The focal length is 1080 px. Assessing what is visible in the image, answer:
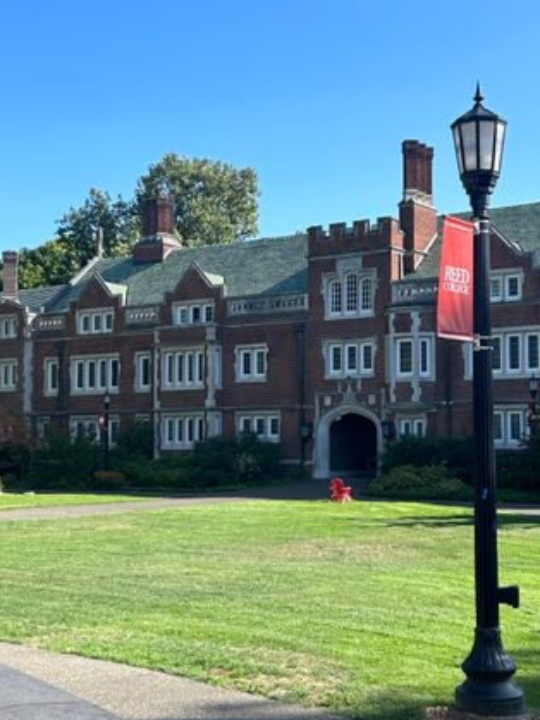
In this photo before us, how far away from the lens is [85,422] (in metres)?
53.9

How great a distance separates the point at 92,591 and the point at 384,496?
82.6ft

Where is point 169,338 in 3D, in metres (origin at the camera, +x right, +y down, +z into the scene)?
(-4.74, -1.01, 50.96)

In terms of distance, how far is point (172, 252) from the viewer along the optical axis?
58050mm

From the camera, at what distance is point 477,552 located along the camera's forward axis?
775 cm

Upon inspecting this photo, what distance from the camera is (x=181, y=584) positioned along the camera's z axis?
13.6 m

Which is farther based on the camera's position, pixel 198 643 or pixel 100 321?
pixel 100 321

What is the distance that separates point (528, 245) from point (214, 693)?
3829 centimetres

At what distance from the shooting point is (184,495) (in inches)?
1566

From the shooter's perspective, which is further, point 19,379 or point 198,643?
point 19,379

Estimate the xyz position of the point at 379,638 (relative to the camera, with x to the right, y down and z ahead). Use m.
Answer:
(1.00, 2.53, 9.81)

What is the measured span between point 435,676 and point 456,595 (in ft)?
15.9

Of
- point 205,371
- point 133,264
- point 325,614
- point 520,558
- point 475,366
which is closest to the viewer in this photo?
point 475,366

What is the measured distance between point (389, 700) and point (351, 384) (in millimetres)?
37558

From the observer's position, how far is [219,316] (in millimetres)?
49544

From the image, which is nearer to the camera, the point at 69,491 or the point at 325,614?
the point at 325,614

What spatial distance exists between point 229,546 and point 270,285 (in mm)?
31793

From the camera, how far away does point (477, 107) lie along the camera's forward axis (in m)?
7.98

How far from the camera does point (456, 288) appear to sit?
791cm

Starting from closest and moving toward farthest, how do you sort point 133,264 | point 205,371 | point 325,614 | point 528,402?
point 325,614, point 528,402, point 205,371, point 133,264

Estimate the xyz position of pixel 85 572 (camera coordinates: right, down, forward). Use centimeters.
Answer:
(-255, 293, 1486)

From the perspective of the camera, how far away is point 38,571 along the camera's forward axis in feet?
49.3

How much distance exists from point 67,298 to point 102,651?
4994cm
